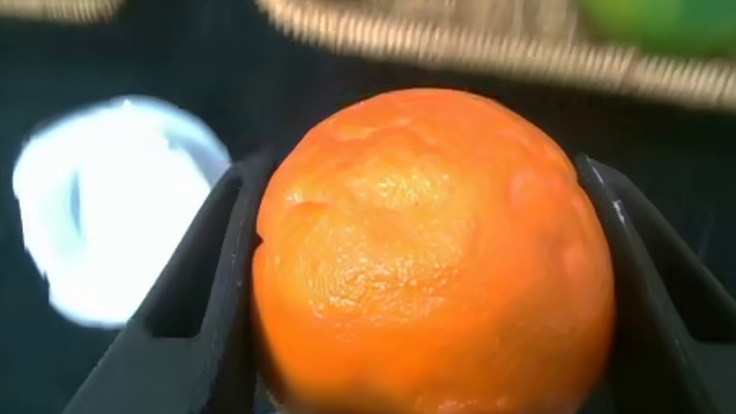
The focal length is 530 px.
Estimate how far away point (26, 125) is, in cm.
27.4
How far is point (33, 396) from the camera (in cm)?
31.2
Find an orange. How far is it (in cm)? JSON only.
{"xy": [436, 276], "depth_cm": 7.6}
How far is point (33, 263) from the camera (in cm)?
29.2
